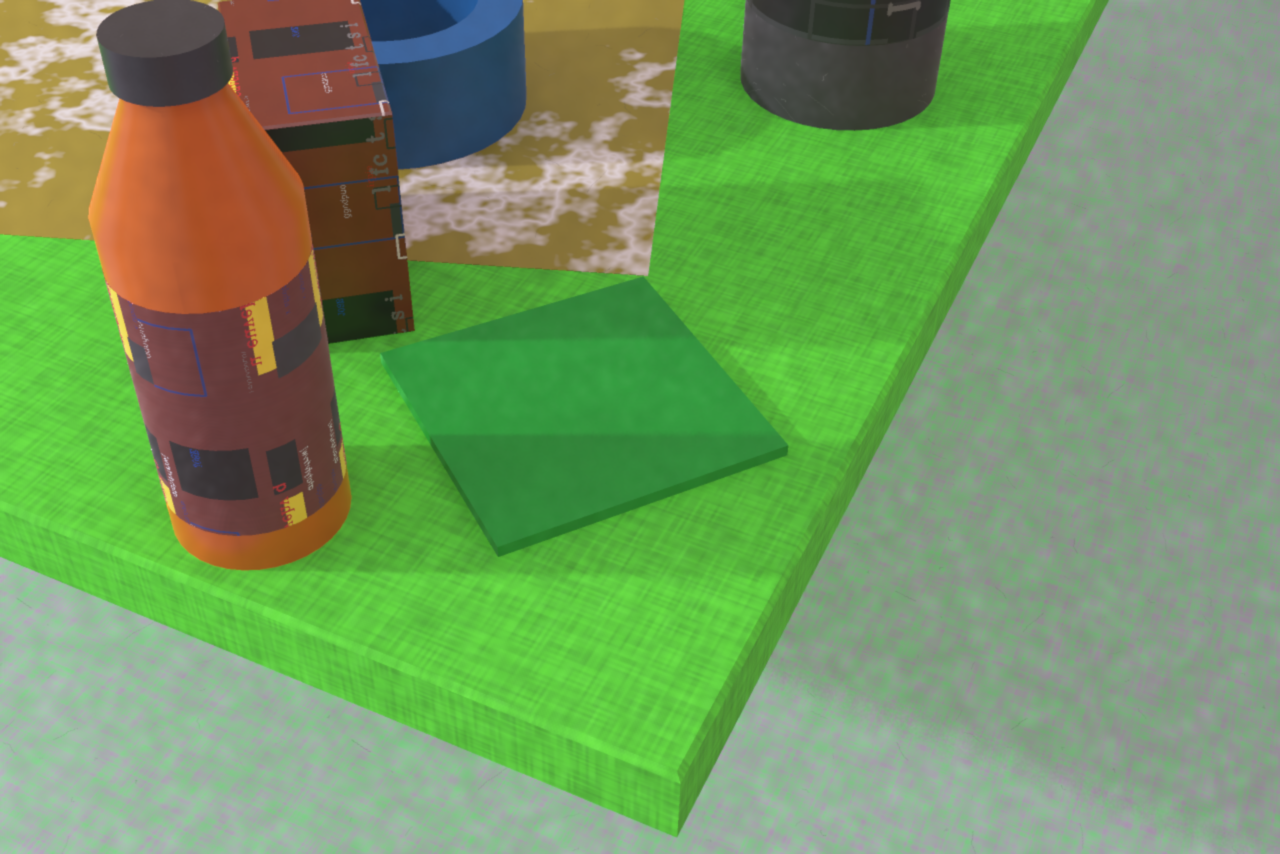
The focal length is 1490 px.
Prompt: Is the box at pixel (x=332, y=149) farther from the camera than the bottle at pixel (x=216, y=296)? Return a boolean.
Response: true

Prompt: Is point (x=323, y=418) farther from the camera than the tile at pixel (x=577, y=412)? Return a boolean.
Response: false

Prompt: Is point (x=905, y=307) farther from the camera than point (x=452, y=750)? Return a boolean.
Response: false

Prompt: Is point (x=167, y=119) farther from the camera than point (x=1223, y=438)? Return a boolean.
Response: false

